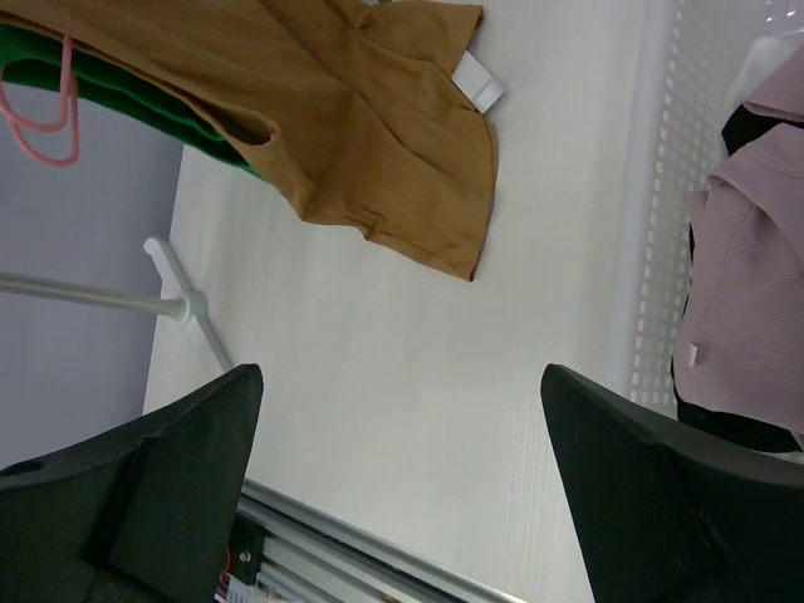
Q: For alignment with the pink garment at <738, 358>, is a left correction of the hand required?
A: no
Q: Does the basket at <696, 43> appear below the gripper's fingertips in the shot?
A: no
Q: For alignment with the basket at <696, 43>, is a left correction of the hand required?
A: no
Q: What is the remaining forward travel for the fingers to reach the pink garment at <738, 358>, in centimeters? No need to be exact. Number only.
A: 6
